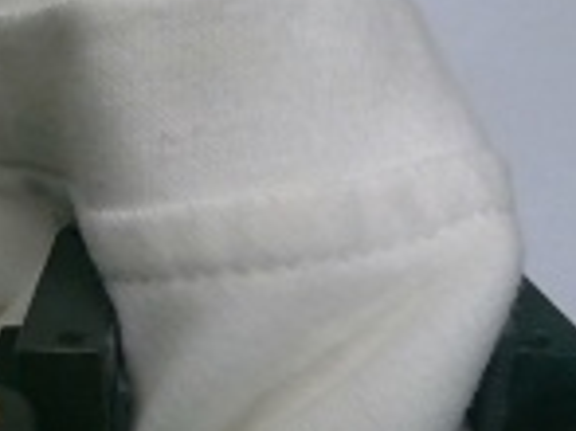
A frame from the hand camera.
the point at column 229, row 60 → the cloth seen at column 268, row 307 length ... 23 millimetres
depth at the cloth seen at column 268, row 307 ... 77 millimetres
estimated depth of the point at column 299, row 115 ... 80 millimetres
the point at column 178, row 111 z distance from camera ... 79 millimetres
